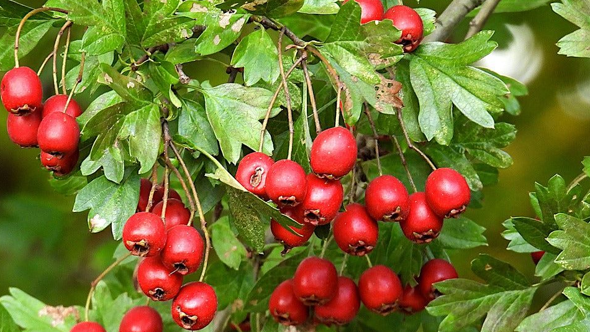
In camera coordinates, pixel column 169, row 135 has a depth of 28.2 cm.
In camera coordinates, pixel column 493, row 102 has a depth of 29.6 cm.
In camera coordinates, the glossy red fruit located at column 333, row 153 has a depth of 26.8 cm.
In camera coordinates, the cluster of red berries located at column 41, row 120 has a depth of 28.8 cm.
